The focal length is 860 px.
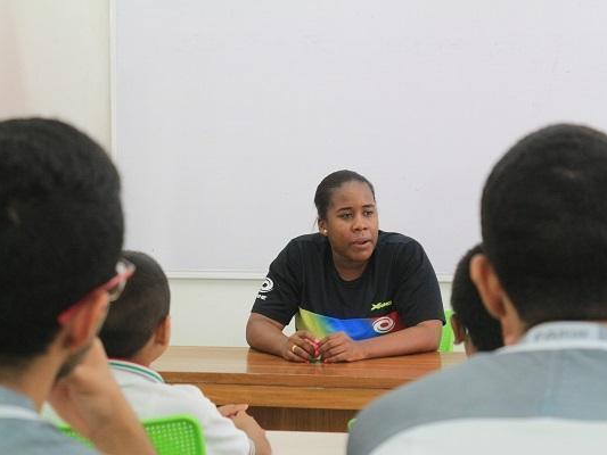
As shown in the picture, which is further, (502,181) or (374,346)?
(374,346)

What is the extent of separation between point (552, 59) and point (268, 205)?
1664 mm

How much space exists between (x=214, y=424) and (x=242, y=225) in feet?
9.72

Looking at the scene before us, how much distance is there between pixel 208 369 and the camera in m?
2.91

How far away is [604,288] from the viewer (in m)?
0.99

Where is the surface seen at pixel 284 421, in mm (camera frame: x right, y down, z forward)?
(-64, 642, 2830)

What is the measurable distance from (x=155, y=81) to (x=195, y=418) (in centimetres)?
336

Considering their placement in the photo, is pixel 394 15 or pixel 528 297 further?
pixel 394 15

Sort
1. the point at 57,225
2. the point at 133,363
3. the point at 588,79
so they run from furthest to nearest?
1. the point at 588,79
2. the point at 133,363
3. the point at 57,225

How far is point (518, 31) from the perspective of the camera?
443 cm

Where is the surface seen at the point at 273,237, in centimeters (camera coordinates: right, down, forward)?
(-16, 5, 459)

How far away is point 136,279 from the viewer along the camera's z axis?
1.82 m

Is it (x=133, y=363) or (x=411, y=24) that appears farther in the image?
(x=411, y=24)

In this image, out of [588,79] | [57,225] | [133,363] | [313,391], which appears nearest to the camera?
[57,225]

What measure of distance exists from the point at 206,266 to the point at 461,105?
1613 mm

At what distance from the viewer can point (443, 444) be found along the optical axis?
88 cm

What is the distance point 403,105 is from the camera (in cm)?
451

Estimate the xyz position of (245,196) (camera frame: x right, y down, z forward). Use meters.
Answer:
(-0.31, -0.17, 4.60)

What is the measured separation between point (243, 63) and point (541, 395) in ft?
12.8

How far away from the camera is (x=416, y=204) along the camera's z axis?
4.52 metres

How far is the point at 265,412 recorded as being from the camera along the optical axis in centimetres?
285

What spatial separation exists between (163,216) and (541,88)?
211cm

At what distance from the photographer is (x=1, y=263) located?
0.89 metres
